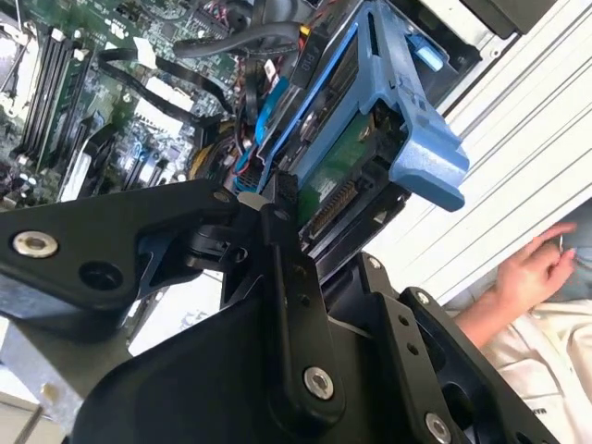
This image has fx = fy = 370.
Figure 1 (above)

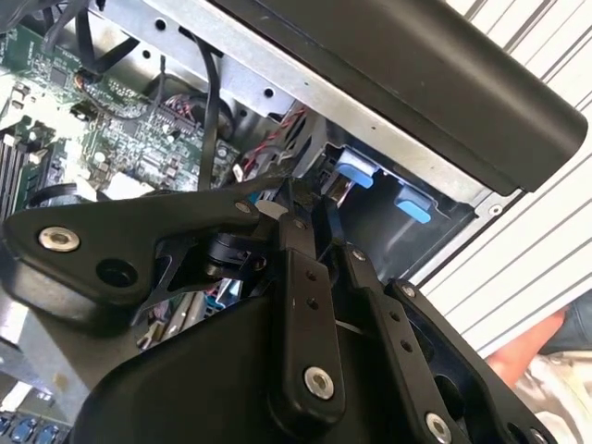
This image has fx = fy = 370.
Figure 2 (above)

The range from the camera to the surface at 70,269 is 2.5 inches.
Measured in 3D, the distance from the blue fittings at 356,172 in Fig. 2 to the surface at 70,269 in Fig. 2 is 4.3 inches.
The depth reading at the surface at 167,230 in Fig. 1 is 3.4 inches.
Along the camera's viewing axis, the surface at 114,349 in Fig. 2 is 2.6 inches out.
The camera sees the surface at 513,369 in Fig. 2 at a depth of 21.6 inches.
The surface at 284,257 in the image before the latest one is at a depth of 3.6 inches.
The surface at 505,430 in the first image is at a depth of 3.1 inches.
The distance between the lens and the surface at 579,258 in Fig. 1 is 28.2 inches.
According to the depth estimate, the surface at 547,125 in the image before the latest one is 14.9 inches from the camera.
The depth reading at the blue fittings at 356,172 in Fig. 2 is 5.8 inches.
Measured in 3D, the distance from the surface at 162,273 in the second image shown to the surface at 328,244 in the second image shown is 2.3 inches.
